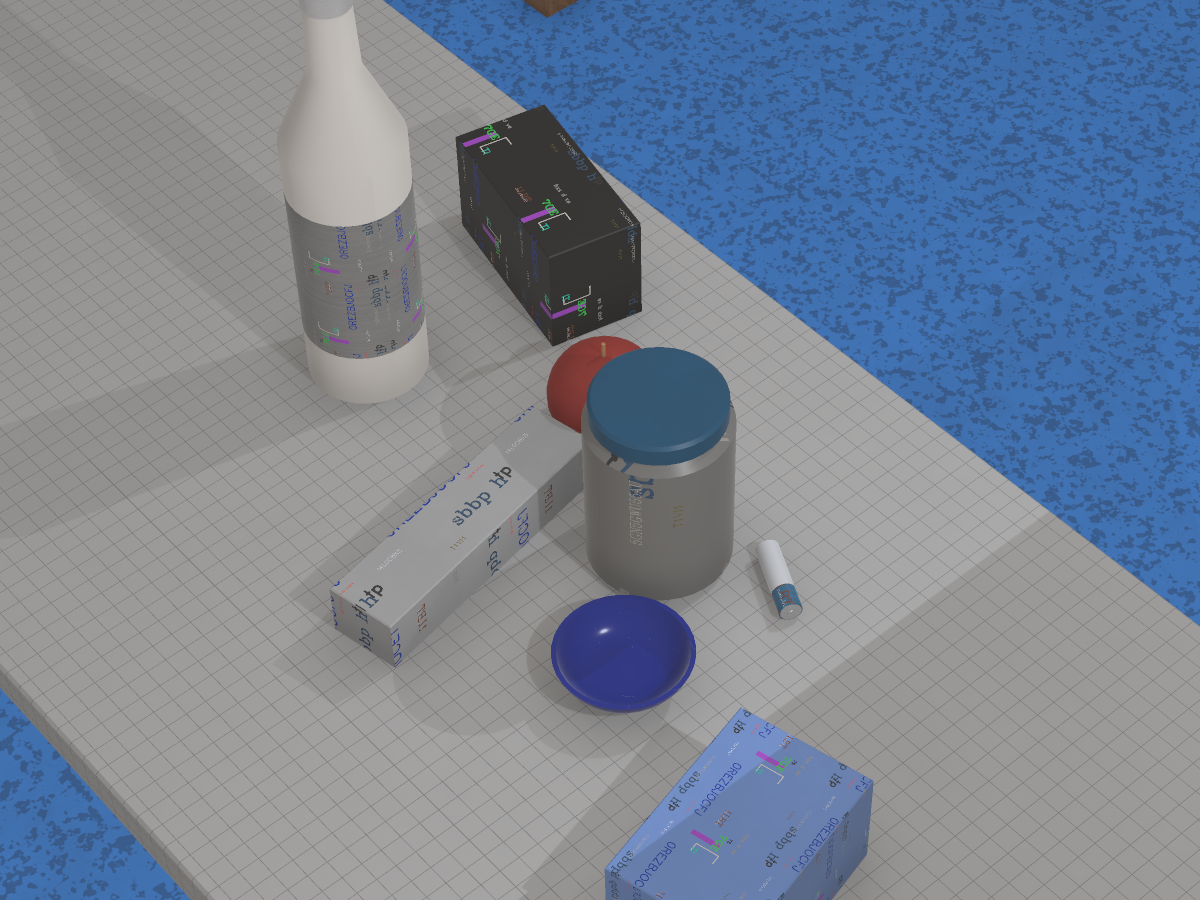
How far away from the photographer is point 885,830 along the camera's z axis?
1480 millimetres

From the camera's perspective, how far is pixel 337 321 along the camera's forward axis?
164.9cm

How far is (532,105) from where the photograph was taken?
127.43 inches

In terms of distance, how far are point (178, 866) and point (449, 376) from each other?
0.384 m

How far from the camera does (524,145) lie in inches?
68.56

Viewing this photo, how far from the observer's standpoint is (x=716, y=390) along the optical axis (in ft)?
4.990

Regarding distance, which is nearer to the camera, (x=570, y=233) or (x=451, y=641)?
(x=451, y=641)

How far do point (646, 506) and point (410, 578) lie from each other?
0.472ft

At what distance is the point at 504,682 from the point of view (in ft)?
5.095

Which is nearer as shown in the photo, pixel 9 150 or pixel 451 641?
pixel 451 641

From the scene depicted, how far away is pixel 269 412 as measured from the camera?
169.7cm

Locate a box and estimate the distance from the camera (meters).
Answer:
[550, 224], 1.692 meters

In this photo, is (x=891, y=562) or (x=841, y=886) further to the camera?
(x=891, y=562)

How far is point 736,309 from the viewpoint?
174.9 cm

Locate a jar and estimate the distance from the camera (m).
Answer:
[659, 473], 1.505 m

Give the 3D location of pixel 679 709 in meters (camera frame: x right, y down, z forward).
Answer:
(0.045, 0.146, 1.538)

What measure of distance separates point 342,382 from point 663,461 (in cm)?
27.5

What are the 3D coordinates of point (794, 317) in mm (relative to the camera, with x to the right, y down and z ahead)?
(124, -84, 1744)

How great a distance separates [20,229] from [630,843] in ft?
2.209
